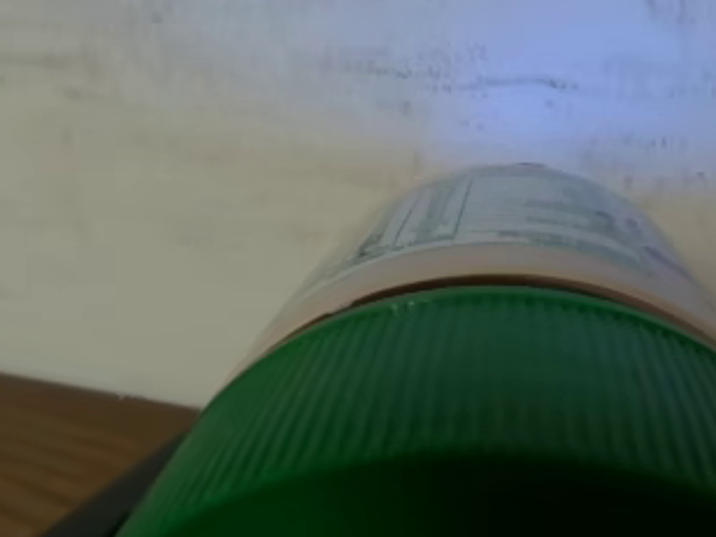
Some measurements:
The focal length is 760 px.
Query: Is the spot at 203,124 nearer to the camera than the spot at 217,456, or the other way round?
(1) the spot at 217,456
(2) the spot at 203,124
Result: (1)
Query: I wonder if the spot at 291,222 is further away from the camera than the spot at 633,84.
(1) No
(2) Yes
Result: (2)
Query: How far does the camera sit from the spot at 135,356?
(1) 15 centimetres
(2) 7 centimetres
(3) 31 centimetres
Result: (3)
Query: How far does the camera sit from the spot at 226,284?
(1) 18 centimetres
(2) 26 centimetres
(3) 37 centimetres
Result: (2)
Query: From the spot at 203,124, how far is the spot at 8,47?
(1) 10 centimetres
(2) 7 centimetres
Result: (2)
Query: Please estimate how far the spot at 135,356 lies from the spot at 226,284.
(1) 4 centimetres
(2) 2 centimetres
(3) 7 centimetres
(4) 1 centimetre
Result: (3)
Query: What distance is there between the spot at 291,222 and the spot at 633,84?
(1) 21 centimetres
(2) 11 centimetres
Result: (2)
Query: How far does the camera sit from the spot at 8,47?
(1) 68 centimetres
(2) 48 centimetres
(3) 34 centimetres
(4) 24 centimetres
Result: (4)
